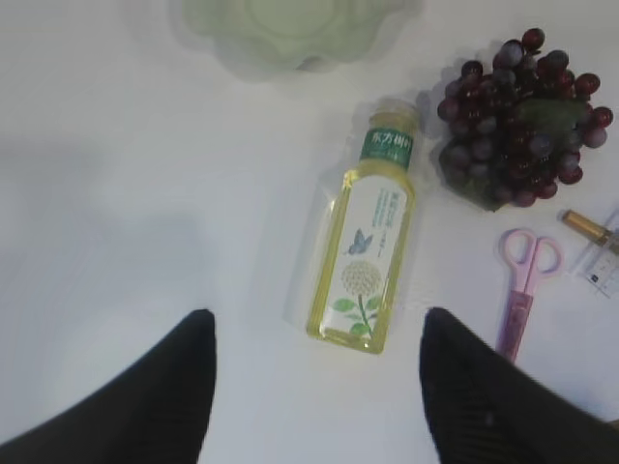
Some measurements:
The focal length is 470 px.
lens-to-point (314,161) distance = 43cm
straight-line distance point (561,333) to point (350,439) = 20cm
straight-line distance point (314,161) to point (590,75) = 24cm
distance point (175,55) to point (549,62) = 33cm
point (590,75) distance to camera = 40cm
point (604,63)-point (549,62) closer to camera = point (549,62)
distance from camera to point (561,333) = 40cm
point (175,55)/point (350,439) closer to camera = point (350,439)
